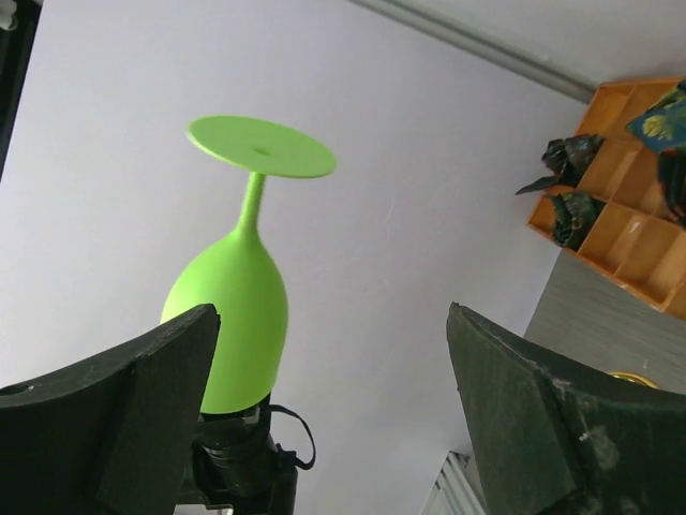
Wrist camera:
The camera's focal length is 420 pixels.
Is the gripper lined up with the stem at (255, 182) to within 2.4 centimetres?
Answer: No
The stem at (255, 182) — depth? Answer in centimetres.
Answer: Approx. 22.4 centimetres
